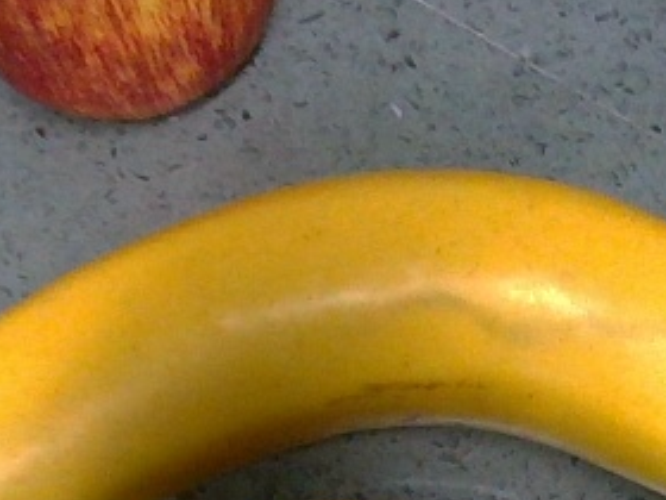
Input: How far away from the viewer does the spot at (110, 363) sit? (in cm)
Output: Depth: 13.3 cm.
Input: Could you check which is nearer to the camera, the spot at (336, 163) or the spot at (167, 289)?
Output: It looks like the spot at (167, 289) is nearer.
Input: how far is the spot at (200, 463) from the spot at (167, 289) in real life
(in cm)
Output: Roughly 2.6 cm in a straight line.
Input: Compared with the spot at (445, 446), is the spot at (258, 455) farther from the camera? Answer yes or no.
Output: no
